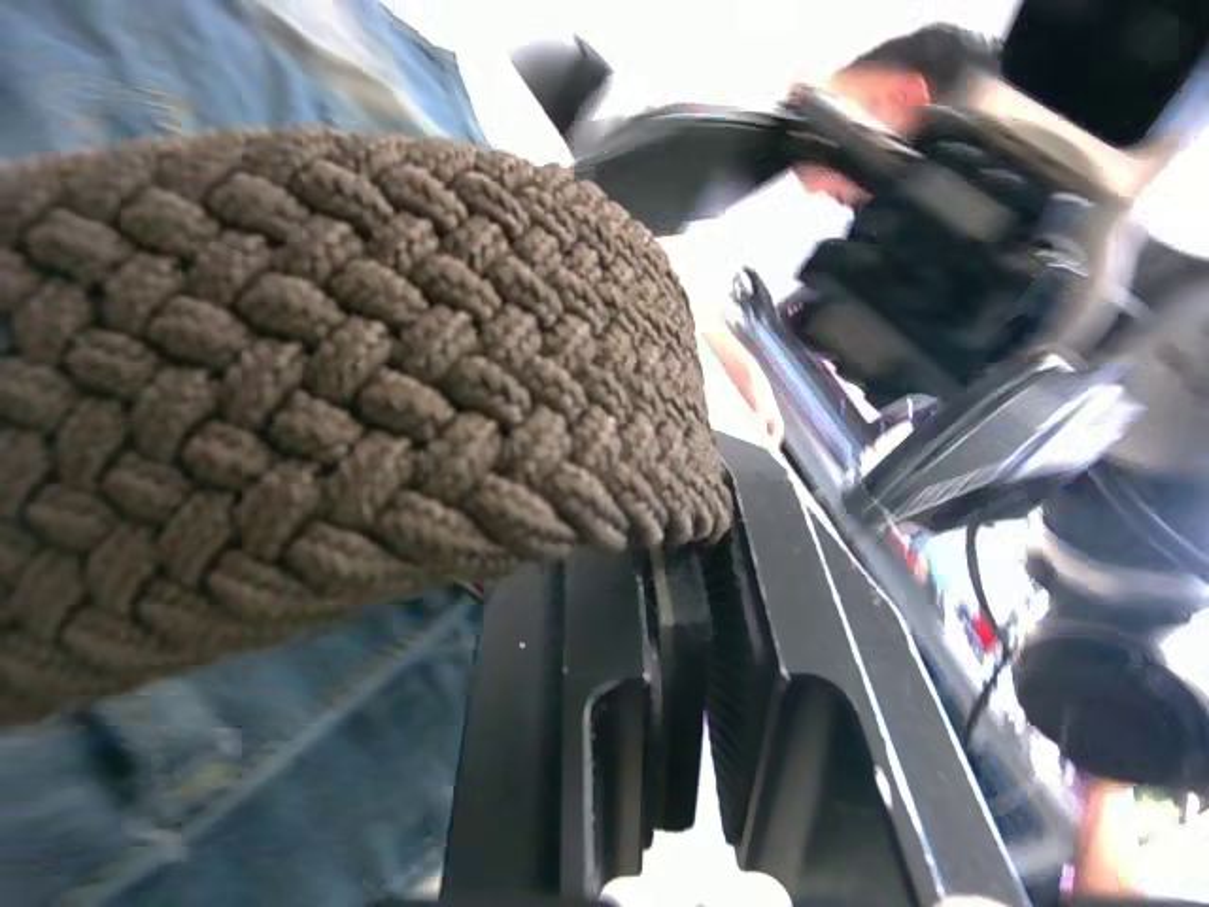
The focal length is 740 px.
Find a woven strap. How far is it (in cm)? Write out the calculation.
Pixel: (274, 367)
Endpoints: (266, 132), (363, 604)
Size in the image = √((363 - 266)² + (604 - 132)²) = 482 px
True size ≈ 3.8 cm
Distance = focal length · true size / size in the image = 740 · 3.8 / 482 = 5.8 cm
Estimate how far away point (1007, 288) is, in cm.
14.4
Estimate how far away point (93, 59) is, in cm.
20.3
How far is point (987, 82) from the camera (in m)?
0.157
